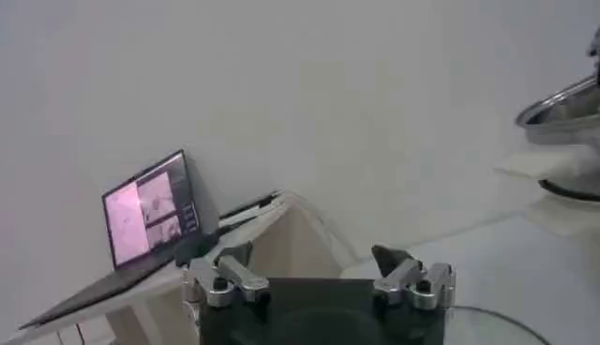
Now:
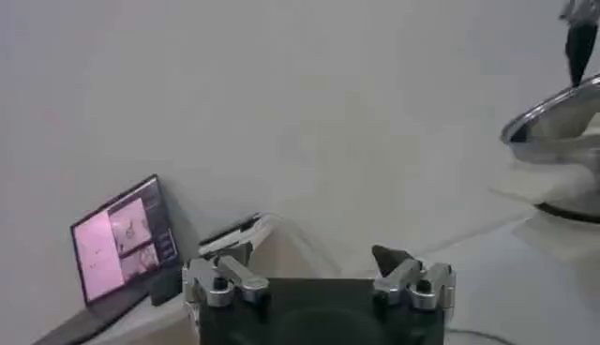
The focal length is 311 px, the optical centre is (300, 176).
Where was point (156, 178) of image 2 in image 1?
[182, 153]
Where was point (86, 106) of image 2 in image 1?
[120, 83]
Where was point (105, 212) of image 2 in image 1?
[134, 184]
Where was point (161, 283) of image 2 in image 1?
[184, 250]
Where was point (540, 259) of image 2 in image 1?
[551, 247]
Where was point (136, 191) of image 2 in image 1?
[163, 165]
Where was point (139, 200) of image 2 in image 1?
[165, 173]
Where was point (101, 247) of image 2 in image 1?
[129, 217]
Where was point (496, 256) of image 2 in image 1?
[507, 243]
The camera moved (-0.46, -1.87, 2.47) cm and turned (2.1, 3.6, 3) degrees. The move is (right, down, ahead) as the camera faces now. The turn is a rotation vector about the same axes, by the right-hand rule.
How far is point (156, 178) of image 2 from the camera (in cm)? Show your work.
Same point in image 1: (182, 153)
Lens distortion: small
Without the rotation = (182, 153) rotated by (-2.1, -3.6, -3) degrees = (159, 171)
Disparity in y = 171 − 178 = -7 px, too small to triangulate
Estimated depth ≈ 82.8 cm
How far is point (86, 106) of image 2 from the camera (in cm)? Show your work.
Same point in image 1: (120, 83)
Lens distortion: small
Without the rotation = (120, 83) rotated by (-2.1, -3.6, -3) degrees = (90, 102)
Disparity in x = 90 − 86 = 4 px, too small to triangulate
Estimated depth ≈ 88.5 cm
